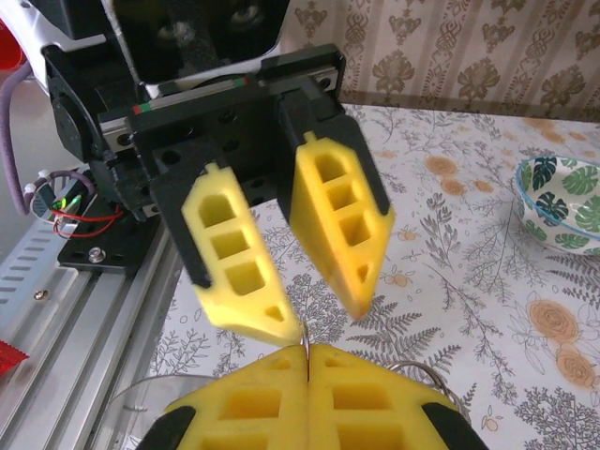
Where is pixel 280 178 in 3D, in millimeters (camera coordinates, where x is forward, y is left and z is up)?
(161, 10, 20)

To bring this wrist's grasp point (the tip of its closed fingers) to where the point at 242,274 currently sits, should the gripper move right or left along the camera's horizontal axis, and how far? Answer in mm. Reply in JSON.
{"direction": "left", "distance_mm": 20}

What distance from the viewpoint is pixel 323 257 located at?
0.450ft

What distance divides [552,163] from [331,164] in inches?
14.03

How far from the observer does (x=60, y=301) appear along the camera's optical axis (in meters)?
0.294

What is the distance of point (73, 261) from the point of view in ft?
1.025

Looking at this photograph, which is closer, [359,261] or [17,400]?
[359,261]

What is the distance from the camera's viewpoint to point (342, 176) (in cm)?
13.0

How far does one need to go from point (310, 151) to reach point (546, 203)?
37.2cm

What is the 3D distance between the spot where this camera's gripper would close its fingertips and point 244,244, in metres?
0.044

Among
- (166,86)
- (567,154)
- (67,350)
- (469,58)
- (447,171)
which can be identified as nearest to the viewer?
(166,86)

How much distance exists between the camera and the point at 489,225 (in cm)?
38.4

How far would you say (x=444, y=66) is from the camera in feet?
1.930

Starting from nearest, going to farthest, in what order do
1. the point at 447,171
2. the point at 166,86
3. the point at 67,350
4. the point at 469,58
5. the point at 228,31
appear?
the point at 228,31 < the point at 166,86 < the point at 67,350 < the point at 447,171 < the point at 469,58

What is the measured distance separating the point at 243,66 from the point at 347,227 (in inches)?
2.86

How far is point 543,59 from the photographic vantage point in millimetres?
575

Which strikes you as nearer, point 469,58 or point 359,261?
point 359,261

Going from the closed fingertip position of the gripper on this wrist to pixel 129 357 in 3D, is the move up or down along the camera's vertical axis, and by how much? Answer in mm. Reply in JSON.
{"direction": "down", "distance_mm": 63}

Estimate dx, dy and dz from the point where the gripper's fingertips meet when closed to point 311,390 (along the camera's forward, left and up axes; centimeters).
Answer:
(-2.5, 0.0, 0.5)

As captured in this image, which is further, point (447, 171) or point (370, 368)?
point (447, 171)

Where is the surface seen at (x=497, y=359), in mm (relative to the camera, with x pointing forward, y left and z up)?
(279, -150, -104)

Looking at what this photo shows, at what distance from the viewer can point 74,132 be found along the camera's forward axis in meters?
0.270

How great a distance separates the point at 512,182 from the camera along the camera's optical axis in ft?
1.441

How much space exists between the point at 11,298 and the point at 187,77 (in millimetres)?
277

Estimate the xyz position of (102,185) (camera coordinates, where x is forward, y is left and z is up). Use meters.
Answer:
(0.338, 0.186, 0.037)

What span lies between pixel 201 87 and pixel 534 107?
0.681 m

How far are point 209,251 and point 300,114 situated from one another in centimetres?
5.9
